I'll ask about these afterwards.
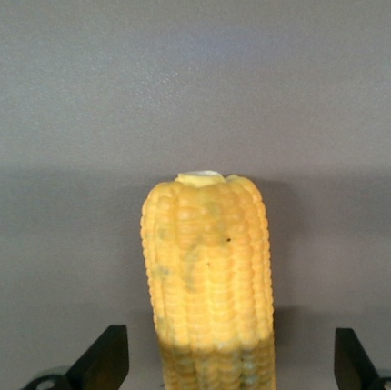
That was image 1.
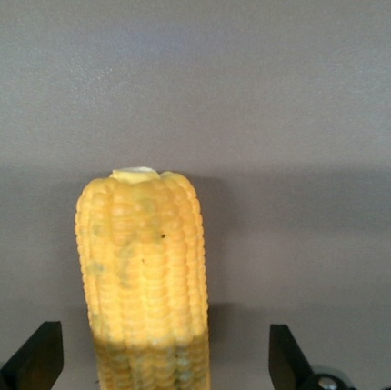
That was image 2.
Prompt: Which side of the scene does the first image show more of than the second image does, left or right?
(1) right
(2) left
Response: (2)

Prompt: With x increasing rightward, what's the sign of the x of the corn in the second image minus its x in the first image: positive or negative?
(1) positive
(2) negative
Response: (2)

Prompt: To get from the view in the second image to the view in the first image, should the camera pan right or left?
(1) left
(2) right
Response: (1)

